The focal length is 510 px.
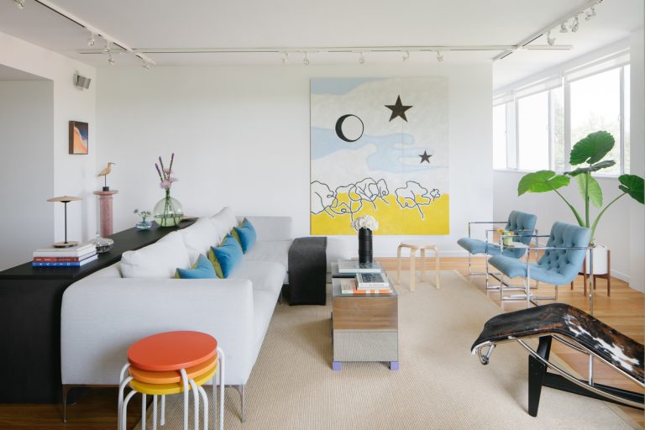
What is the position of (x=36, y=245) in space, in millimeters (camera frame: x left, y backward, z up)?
(3556, -6320, -381)

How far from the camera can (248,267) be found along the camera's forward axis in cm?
461

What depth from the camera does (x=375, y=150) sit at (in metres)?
7.36

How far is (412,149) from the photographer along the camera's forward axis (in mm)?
7367

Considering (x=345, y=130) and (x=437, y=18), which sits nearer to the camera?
(x=437, y=18)

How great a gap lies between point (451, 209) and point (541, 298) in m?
2.54

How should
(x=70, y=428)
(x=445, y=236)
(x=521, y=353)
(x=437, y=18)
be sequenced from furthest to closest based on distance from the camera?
(x=445, y=236) > (x=437, y=18) > (x=521, y=353) > (x=70, y=428)

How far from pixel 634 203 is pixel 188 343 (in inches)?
207

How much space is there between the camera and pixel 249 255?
5.27 metres

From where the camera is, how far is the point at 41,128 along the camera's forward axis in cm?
627

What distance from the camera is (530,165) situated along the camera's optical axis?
8.85 m

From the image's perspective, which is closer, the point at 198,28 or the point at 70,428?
the point at 70,428

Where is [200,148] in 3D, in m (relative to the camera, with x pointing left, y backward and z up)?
(1.77, -7.37, 0.97)

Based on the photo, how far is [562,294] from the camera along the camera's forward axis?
5.46 m

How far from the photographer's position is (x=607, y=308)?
4844mm

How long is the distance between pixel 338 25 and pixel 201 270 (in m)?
3.23

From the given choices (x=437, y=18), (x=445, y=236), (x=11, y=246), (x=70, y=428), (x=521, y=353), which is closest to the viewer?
(x=70, y=428)

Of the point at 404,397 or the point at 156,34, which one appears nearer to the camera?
the point at 404,397

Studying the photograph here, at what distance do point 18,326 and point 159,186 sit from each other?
4689mm

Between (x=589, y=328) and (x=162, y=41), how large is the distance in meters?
5.24

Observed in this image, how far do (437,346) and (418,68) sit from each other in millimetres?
4618

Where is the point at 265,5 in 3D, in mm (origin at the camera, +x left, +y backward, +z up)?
(515, -4621, 1905)

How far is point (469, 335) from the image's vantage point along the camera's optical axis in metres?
4.18
